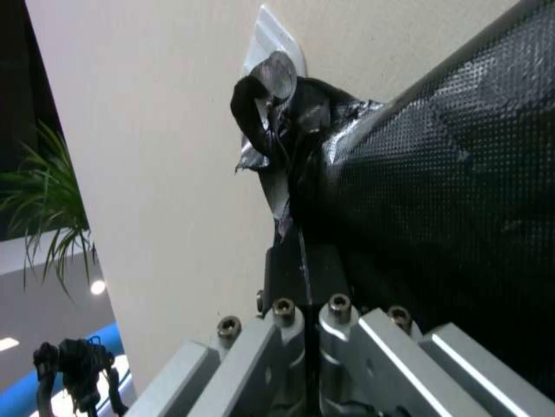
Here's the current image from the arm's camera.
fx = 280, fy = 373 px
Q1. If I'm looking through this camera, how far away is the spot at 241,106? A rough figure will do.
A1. It's about 13 cm away.

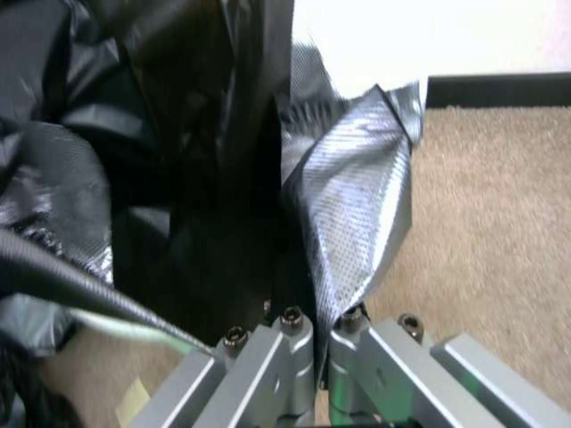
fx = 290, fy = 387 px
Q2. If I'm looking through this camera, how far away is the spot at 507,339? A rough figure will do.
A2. It's about 37 cm away.

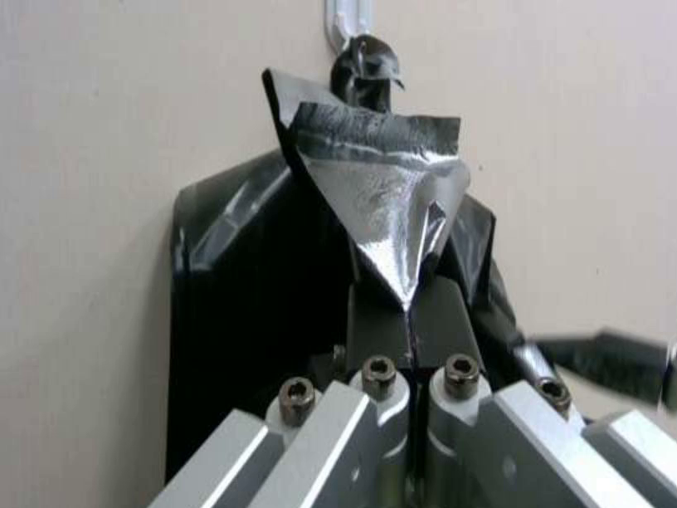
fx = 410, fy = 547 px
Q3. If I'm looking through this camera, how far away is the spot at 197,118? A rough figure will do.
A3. It's about 30 cm away.

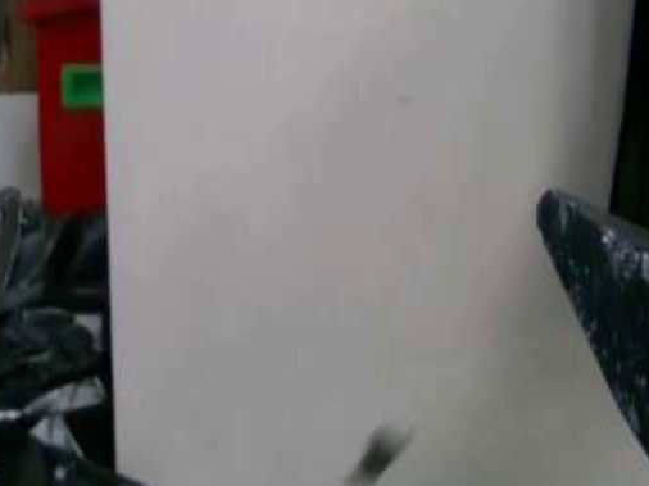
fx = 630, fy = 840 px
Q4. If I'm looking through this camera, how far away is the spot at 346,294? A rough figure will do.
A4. It's about 56 cm away.

